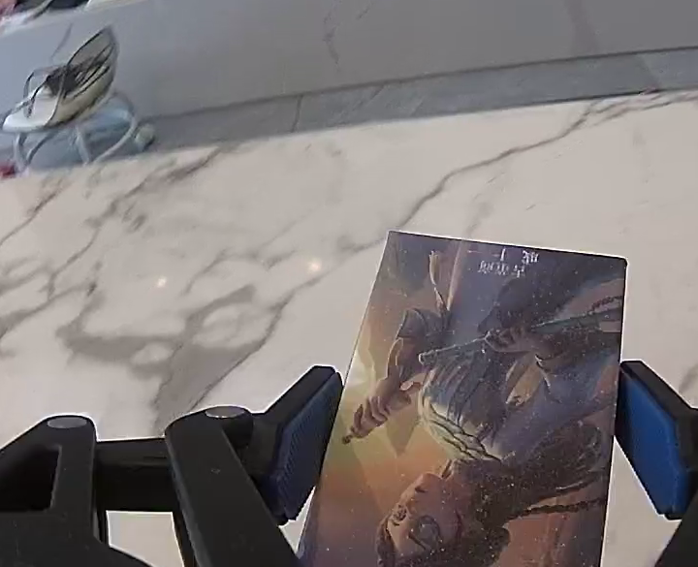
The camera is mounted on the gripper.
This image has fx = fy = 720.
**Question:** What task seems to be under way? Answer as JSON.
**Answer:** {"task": "gripping or placing an item with a gripper"}

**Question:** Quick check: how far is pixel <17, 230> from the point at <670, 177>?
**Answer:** 55.1 cm

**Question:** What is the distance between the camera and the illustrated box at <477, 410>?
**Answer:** 13.3 cm

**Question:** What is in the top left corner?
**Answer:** It is a pale chair with a curved back and a rounded metal-looking frame.

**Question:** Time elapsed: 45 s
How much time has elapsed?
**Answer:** The elapsed time is 45 seconds.

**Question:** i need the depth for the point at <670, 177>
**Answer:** 48.5 cm

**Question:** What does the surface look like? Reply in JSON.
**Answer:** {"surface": "white marble-look with grey veins"}

